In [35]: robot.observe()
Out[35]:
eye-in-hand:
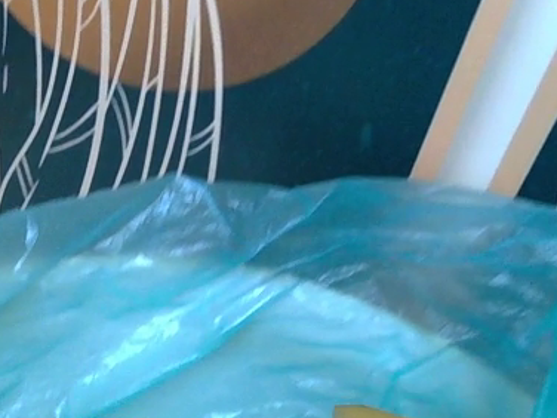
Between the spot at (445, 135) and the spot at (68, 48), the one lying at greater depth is the spot at (68, 48).
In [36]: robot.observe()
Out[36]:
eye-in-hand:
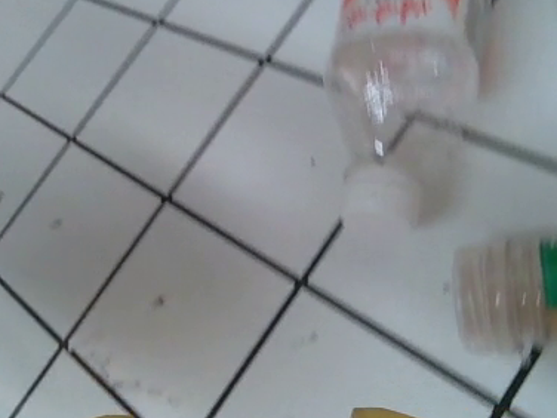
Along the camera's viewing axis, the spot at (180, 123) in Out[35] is 296 mm out.
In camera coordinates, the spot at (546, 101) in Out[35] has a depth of 233 mm.
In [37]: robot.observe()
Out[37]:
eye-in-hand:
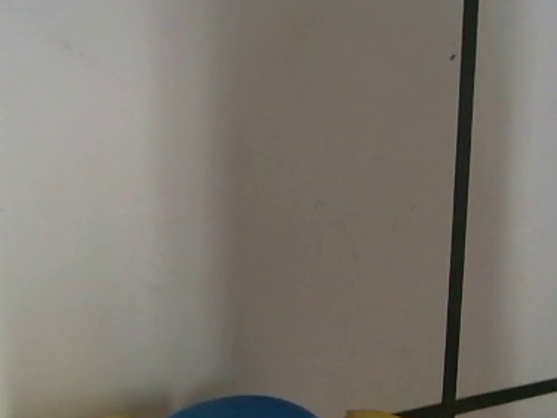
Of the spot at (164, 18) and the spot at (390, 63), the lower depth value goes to the spot at (164, 18).
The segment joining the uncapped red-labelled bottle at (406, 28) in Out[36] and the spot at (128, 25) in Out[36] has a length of 239 mm.
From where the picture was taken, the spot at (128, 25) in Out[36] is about 411 mm away.
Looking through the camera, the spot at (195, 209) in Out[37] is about 103 mm away.
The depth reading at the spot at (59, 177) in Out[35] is 342 mm.
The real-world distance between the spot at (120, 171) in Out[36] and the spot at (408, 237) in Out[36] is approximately 181 mm.
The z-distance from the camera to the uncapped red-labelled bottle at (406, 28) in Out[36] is 242 mm.
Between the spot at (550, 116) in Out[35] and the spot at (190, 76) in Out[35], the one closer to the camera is the spot at (550, 116) in Out[35].
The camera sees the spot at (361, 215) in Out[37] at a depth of 118 mm.
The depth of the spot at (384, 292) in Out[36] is 264 mm.
